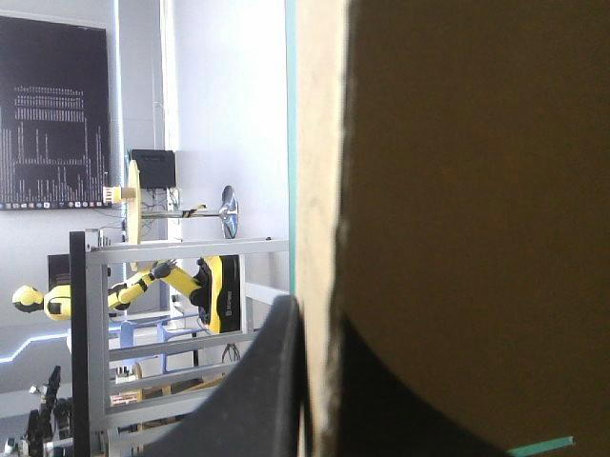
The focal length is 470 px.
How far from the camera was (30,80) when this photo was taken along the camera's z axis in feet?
18.011

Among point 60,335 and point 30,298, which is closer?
point 30,298

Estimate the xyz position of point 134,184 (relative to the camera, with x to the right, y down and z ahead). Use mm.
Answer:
(-1265, -160, 3598)

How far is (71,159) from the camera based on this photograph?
18.625 feet

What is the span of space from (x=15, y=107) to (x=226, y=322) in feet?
12.600

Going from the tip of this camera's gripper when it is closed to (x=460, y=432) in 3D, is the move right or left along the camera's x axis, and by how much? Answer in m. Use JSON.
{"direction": "right", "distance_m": 0.019}

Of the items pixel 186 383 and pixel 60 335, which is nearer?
pixel 186 383

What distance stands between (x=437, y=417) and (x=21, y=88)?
21.115ft

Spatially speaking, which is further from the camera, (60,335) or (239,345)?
(60,335)

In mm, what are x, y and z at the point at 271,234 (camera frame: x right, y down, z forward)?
(-211, 207, 3287)

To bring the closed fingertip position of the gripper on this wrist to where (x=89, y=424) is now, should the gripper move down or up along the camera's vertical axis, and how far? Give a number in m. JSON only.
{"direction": "down", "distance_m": 0.719}

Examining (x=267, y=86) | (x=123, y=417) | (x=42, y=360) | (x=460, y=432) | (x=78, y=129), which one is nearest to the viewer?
(x=460, y=432)

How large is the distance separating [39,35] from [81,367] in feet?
16.692

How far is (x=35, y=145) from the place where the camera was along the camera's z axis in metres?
5.519

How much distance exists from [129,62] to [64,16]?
81.1 centimetres

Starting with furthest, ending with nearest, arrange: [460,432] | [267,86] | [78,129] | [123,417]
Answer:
[78,129]
[267,86]
[123,417]
[460,432]

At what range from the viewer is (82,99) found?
5694mm

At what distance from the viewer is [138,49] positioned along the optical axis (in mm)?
5865

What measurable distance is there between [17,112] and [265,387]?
20.899ft

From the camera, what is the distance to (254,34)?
355.1 centimetres

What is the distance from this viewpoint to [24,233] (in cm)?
543.8

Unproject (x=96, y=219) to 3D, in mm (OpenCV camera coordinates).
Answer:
(-2482, 173, 5756)

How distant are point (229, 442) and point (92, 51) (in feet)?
21.184

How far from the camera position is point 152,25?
19.511 ft

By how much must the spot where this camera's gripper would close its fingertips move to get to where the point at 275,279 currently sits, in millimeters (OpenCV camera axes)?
(-176, 480, 3112)

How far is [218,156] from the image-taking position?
4.381 meters

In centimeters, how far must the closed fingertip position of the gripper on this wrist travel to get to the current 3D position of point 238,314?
361.2
